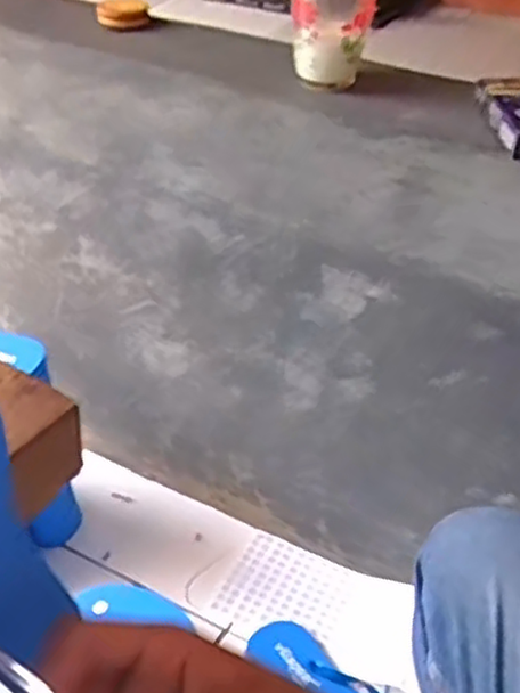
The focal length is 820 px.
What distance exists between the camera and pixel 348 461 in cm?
79.5

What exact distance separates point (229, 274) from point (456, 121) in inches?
10.08

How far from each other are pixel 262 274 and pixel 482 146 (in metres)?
0.24

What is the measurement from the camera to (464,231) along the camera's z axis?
0.63 metres

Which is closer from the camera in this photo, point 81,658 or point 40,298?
point 81,658

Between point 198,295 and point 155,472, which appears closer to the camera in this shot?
point 198,295

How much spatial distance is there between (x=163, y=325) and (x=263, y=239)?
0.18 meters

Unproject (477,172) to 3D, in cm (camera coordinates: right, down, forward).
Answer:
(15.2, -12.2, 59.4)

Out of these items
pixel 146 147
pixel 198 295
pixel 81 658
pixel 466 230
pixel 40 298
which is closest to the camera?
pixel 81 658

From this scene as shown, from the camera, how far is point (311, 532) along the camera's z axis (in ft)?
3.01

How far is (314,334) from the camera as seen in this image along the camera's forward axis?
76.1 centimetres

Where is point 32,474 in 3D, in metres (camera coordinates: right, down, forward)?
(-0.086, 0.049, 0.304)

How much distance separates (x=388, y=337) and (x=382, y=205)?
12.3 cm

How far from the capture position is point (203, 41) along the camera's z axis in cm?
73.1

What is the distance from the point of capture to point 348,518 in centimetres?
86.3

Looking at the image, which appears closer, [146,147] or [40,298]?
[146,147]

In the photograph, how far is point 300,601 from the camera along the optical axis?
90.0cm

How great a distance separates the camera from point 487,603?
0.51 metres

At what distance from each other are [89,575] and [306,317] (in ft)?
1.29

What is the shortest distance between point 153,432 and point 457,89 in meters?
0.52

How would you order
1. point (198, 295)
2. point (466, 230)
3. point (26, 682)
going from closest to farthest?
point (26, 682)
point (466, 230)
point (198, 295)

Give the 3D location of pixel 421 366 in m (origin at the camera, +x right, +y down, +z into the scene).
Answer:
(0.139, 0.018, 0.715)

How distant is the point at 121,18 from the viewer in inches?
29.11
